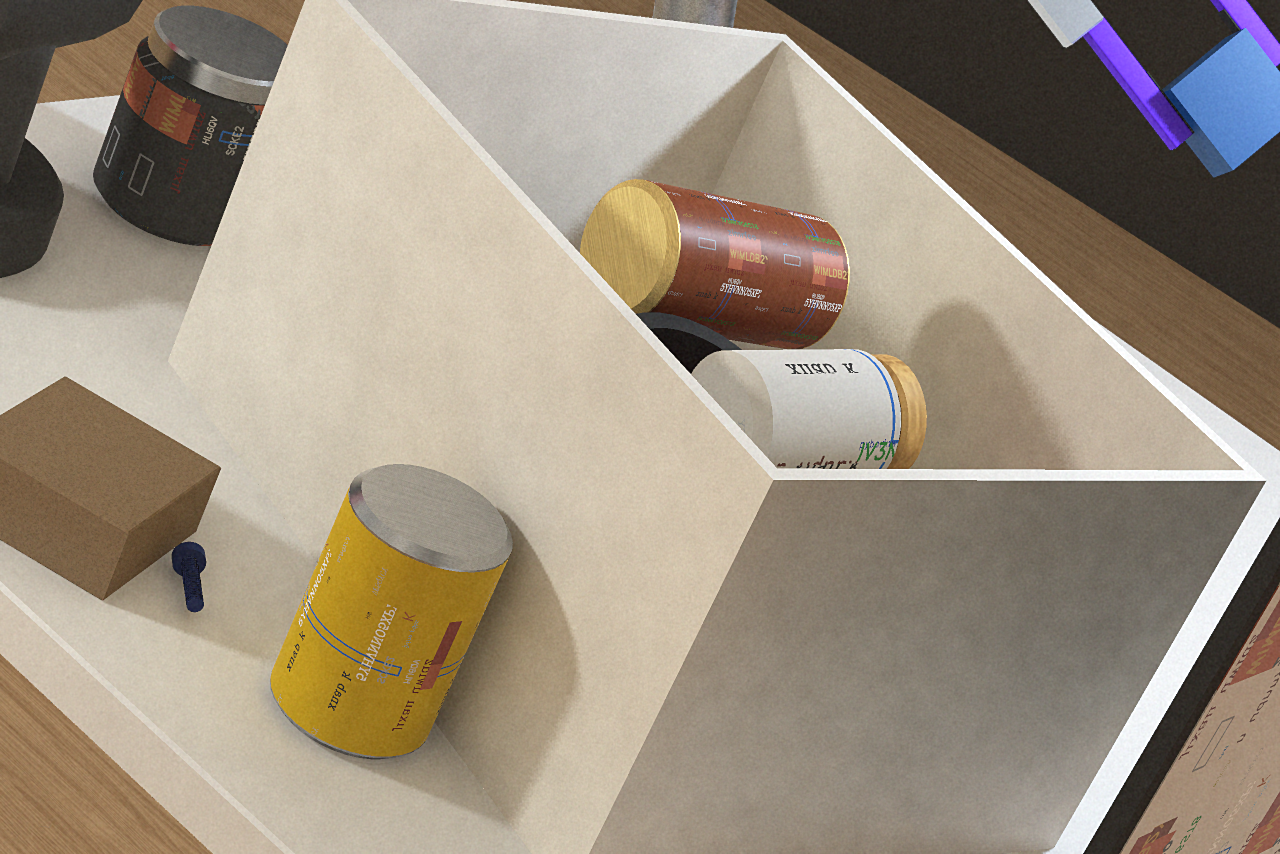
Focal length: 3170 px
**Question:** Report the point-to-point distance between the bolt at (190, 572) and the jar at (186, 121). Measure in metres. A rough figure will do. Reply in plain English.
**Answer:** The segment joining the bolt at (190, 572) and the jar at (186, 121) has a length of 0.3 metres.

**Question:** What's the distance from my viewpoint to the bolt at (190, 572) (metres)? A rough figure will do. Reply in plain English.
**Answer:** Judging by eye, the bolt at (190, 572) is 1.4 metres from the camera.

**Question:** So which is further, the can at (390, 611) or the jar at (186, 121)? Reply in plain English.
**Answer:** Between the can at (390, 611) and the jar at (186, 121), the one lying at greater depth is the jar.

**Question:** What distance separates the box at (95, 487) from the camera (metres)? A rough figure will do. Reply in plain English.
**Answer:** The z-distance from the camera to the box at (95, 487) is 1.4 metres.

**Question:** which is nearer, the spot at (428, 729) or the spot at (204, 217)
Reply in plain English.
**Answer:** Of the two, the spot at (428, 729) and the spot at (204, 217), the one nearest the camera is the spot at (428, 729).

